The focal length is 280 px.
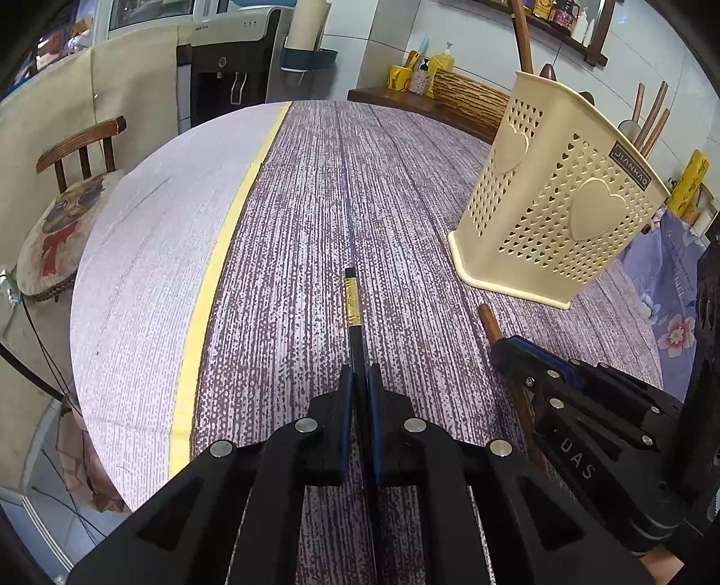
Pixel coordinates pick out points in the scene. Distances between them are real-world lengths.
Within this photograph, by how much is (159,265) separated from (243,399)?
11.1 centimetres

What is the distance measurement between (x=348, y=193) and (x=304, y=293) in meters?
0.123

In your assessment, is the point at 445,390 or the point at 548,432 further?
the point at 445,390

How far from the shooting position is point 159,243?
0.518 feet

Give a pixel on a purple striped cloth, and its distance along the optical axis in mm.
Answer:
(315, 203), 216 mm

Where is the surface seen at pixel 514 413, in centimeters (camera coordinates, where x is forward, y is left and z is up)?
(13.8, -9.2, -6.7)

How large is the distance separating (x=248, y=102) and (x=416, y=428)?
0.847 metres

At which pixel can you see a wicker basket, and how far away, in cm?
(468, 92), 56.5 cm

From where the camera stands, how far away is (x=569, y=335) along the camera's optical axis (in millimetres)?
191

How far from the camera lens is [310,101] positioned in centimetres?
43.7

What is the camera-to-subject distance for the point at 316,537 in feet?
0.274

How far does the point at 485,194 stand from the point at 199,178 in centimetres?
25.0

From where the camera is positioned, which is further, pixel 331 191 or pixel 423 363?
pixel 331 191

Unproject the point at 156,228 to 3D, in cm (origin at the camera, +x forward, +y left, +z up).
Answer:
(16.5, 15.8, 5.7)

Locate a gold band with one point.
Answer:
[352,304]

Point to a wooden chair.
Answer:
(77, 149)

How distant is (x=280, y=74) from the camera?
1.765 feet

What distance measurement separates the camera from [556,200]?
128 mm

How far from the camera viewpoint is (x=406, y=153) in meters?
0.331

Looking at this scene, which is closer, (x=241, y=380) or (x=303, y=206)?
(x=241, y=380)

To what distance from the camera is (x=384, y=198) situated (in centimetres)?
24.4
